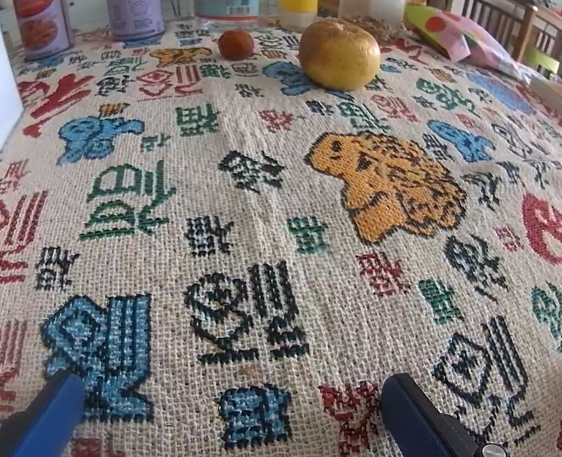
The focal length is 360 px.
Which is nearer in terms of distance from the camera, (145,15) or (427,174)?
(427,174)

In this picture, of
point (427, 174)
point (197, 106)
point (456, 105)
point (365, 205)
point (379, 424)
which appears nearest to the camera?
point (379, 424)

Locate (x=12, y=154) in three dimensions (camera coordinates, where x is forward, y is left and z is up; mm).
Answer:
(188, 176, 57)

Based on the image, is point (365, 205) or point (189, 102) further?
point (189, 102)

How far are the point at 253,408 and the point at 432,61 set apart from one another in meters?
0.442

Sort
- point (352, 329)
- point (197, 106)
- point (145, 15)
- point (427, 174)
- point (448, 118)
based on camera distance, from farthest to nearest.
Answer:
point (145, 15) → point (448, 118) → point (197, 106) → point (427, 174) → point (352, 329)

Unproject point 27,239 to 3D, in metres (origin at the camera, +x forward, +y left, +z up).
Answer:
(0.140, 0.120, -0.002)

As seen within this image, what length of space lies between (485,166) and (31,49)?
470 millimetres

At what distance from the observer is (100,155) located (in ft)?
0.616

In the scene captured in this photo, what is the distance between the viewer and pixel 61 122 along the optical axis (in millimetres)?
215

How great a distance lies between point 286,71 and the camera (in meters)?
0.288

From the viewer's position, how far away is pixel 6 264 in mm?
129

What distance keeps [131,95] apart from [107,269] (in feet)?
0.547

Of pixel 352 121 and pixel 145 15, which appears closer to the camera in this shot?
pixel 352 121

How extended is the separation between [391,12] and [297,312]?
0.431m

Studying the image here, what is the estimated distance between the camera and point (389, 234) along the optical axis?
0.164 meters

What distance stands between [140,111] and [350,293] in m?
0.182

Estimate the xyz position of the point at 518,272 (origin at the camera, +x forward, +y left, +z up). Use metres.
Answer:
(0.159, -0.127, -0.018)

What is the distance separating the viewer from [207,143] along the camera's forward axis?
20.2 centimetres

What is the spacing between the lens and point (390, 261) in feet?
0.502

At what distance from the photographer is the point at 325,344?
122 mm

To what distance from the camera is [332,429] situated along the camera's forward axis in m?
0.100

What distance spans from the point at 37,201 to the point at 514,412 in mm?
246
